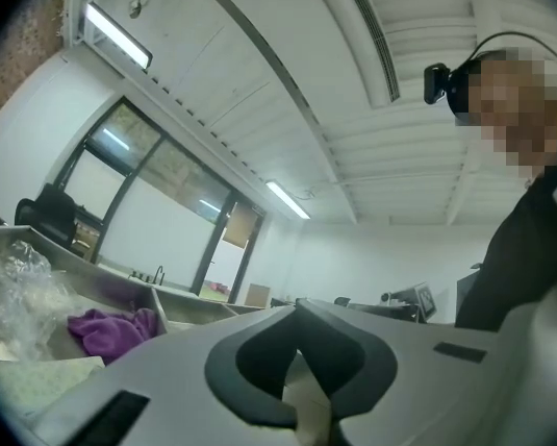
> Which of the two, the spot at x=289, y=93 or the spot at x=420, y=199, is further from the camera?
The spot at x=420, y=199.
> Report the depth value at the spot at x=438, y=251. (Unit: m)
2.01 m.
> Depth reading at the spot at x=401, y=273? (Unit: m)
2.27 m.
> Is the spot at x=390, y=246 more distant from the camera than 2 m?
Yes.
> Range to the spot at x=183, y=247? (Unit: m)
2.36 m.
